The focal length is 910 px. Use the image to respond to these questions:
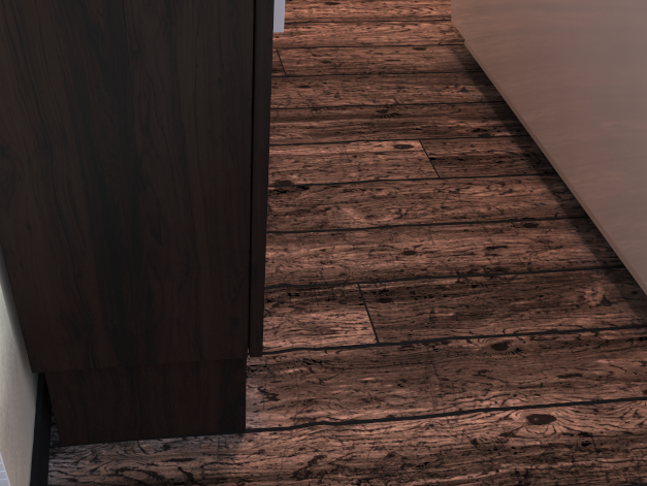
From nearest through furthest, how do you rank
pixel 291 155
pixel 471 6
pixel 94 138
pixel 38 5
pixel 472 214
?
pixel 38 5 < pixel 94 138 < pixel 472 214 < pixel 291 155 < pixel 471 6

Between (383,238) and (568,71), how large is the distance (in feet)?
1.86

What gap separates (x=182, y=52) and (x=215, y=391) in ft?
2.11

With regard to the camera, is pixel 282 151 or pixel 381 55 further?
pixel 381 55

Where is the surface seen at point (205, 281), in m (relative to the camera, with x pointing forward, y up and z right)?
(1.34, -0.06, -0.17)

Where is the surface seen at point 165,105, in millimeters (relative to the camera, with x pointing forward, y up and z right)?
(1137, 168, -194)

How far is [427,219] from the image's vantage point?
2212 millimetres

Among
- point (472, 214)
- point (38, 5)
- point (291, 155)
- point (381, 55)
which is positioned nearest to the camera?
point (38, 5)

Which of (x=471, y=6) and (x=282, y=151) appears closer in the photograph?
(x=282, y=151)

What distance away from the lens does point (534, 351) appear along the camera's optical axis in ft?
6.03

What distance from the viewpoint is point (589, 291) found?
2013 millimetres

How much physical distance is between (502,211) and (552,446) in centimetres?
77

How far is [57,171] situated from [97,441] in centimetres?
59

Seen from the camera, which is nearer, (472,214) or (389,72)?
(472,214)

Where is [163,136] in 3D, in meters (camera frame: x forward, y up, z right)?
(1.16, 0.13, -0.20)

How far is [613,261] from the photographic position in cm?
211

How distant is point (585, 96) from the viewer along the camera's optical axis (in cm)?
206

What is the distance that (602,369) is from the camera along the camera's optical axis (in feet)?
5.93

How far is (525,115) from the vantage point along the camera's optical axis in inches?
96.1

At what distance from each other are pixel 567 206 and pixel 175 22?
1455 millimetres

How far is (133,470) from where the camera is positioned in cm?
153

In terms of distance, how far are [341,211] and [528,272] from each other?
0.47 metres

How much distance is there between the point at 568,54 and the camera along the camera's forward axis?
213cm
